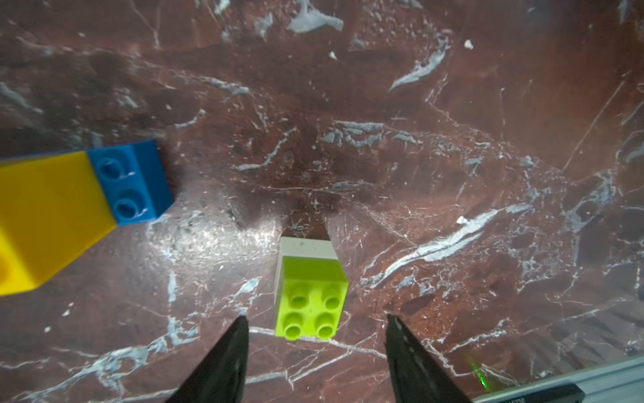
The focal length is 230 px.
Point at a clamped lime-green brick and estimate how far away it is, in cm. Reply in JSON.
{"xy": [312, 280], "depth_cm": 10.6}
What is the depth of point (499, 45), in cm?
12.5
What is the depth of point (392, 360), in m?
0.087
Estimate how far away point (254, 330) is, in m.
0.158
